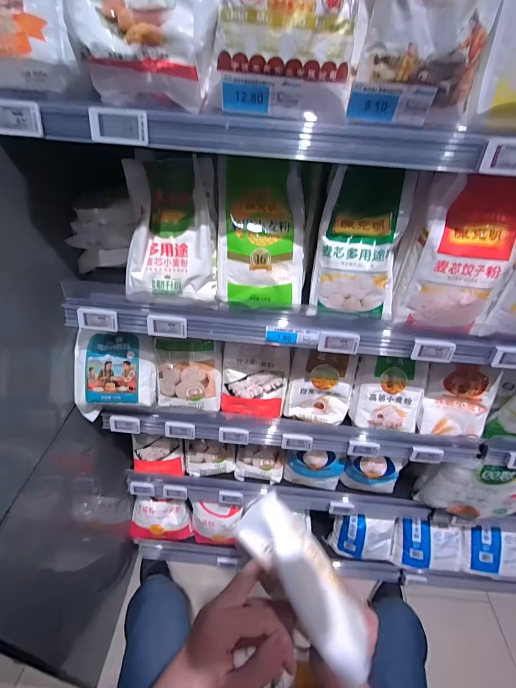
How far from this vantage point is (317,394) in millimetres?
744

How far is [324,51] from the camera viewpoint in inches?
14.17

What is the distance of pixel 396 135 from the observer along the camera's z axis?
0.41m

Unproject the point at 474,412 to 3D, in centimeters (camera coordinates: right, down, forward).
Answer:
(46.9, 14.9, 71.7)

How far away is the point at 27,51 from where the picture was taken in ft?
1.26

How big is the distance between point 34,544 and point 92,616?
12.18 inches

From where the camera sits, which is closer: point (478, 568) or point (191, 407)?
point (191, 407)

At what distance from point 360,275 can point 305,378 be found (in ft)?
0.90

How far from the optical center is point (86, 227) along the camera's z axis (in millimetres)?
638

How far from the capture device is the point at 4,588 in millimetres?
920

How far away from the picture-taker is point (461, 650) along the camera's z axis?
105.4 centimetres

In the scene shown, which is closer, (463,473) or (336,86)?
(336,86)

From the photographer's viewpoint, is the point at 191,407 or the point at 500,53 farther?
the point at 191,407

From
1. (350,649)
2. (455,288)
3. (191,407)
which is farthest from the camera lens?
(191,407)

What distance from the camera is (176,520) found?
1.06 m

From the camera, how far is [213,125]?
0.42 metres

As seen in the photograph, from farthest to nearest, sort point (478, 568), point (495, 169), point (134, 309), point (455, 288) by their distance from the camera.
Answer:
1. point (478, 568)
2. point (134, 309)
3. point (455, 288)
4. point (495, 169)

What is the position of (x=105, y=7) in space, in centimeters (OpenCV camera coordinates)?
(-16.5, -36.4, 35.8)

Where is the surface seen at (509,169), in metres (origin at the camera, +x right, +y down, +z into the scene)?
(0.303, -0.211, 0.399)

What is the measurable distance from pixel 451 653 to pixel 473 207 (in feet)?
4.49

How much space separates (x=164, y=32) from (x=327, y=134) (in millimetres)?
212

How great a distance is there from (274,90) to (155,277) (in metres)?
0.32

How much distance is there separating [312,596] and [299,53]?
0.55 m
